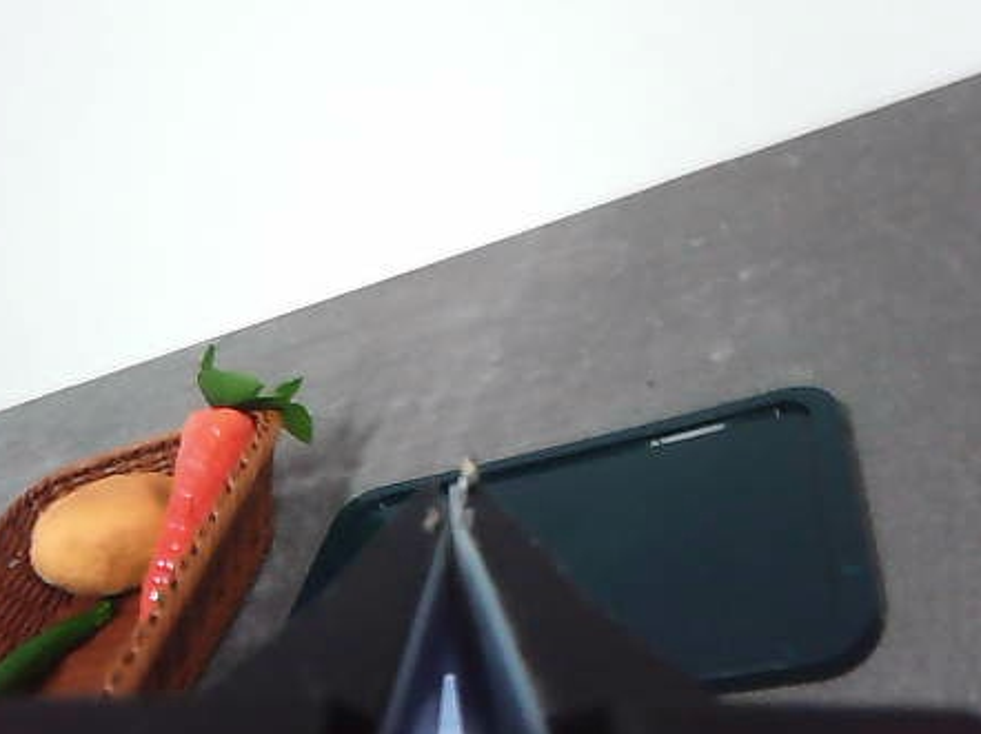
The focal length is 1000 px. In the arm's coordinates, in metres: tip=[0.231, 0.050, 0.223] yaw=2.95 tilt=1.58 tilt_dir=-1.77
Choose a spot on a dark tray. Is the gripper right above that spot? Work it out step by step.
Dark tray: at (700, 528)
Spot straight below the gripper: below the picture
Offset right in the picture ≈ 0.037 m
Offset up in the picture ≈ 0.258 m
Picture right, in the arm's axes = (cos(yaw), sin(yaw)) = (cos(2.95), sin(2.95)) = (-0.982, 0.190)
Picture up, in the arm's axes = (-sin(yaw), cos(yaw)) = (-0.190, -0.982)
Move = offset right · picture right + offset up · picture up = 0.037 · (-0.982, 0.190) + 0.258 · (-0.190, -0.982) = (-0.085, -0.246) m
Target = tip + move = (0.231, 0.050) + (-0.085, -0.246) = (0.146, -0.196) m
Distance to move = √((-0.085)² + (-0.246)²) = 0.260 m
Lined up (within 0.02 m)? 0.260 ≥ 0.02, so no
